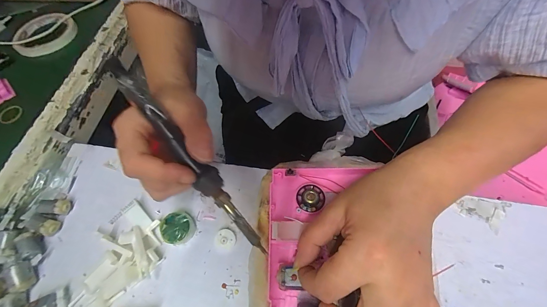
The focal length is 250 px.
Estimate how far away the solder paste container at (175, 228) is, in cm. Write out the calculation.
Opposite edges: (159, 228), (196, 228)
Real span ~ 4.0 cm
Span in pixels = 196 - 159 = 37 px
Distance = focal length * real span / span in pixels = 250 * 4.0 / 37 = 27.0 cm
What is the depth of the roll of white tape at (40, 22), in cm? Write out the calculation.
Opposite edges: (14, 49), (74, 20)
Real span ~ 11.6 cm
Span in pixels = sqrt((74 - 14)**2 + (49 - 20)**2) = 67 px
Distance = focal length * real span / span in pixels = 250 * 11.6 / 67 = 43.3 cm
